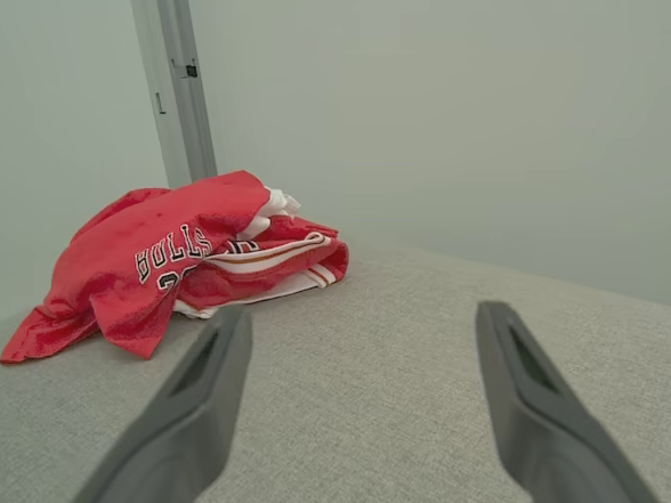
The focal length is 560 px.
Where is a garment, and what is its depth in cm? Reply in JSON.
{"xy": [171, 260], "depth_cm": 40.2}
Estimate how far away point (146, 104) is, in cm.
96.3
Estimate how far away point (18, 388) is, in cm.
39.2
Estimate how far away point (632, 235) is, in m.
0.698
